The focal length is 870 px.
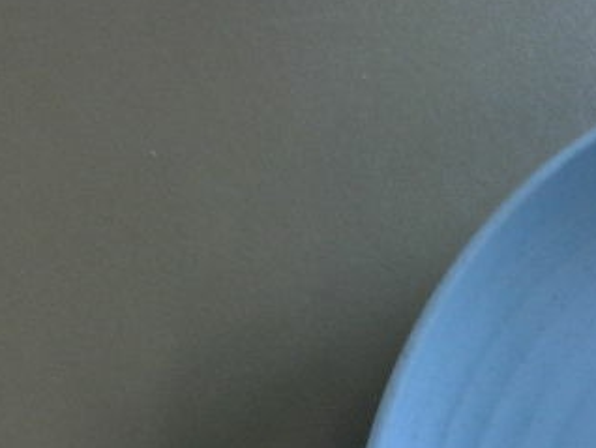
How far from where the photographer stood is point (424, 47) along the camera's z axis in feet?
0.668

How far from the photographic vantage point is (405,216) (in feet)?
0.639

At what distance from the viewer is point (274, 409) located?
18.1 centimetres

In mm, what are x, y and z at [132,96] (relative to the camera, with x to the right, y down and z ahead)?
(-36, -27, 189)

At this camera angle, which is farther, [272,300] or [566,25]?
[566,25]

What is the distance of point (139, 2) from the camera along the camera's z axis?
0.194 m

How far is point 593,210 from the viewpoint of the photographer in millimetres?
183

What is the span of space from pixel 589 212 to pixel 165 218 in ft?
0.293

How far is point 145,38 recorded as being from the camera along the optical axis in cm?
19.3

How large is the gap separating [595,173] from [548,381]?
0.046 m

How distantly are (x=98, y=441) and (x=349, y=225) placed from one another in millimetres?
69

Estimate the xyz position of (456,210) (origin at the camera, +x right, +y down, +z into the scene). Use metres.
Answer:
(0.036, -0.003, 0.197)

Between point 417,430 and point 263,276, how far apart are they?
0.152 feet

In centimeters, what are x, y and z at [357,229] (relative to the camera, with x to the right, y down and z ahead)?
(1.3, 0.1, 19.2)

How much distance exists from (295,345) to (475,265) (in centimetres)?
4.3

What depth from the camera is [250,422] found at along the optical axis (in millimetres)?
179

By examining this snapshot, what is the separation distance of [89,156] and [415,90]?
75 millimetres

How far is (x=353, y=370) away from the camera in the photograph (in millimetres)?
186

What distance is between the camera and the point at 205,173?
0.619ft

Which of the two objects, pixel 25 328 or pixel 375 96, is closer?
pixel 25 328
